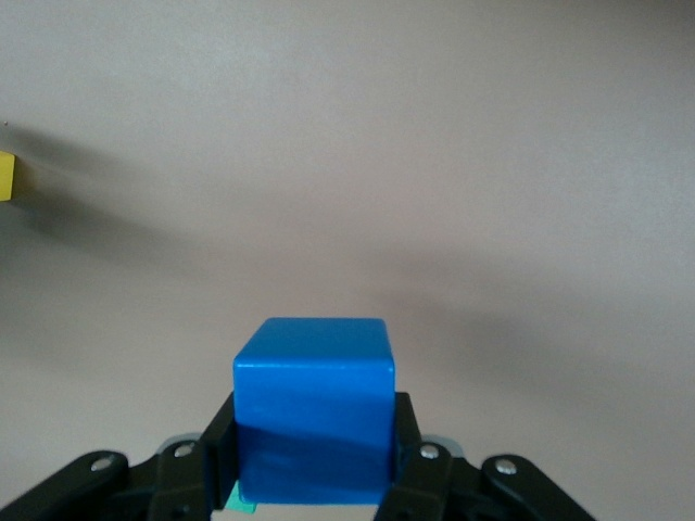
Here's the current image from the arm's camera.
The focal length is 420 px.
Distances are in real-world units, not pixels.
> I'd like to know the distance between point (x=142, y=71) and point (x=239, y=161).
About 12.6 cm
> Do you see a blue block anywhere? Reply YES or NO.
YES
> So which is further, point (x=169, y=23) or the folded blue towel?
Not in the image
